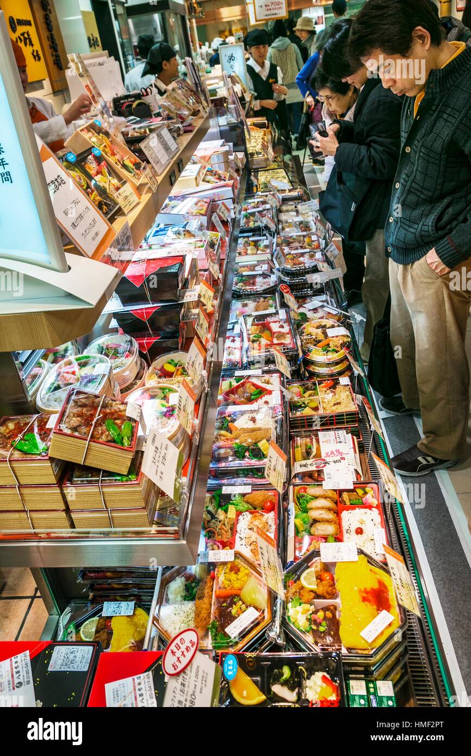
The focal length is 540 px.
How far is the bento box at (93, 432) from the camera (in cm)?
125.5
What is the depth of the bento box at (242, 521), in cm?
206.2
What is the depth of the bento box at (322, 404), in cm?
264.2
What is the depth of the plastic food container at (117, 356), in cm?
209.4
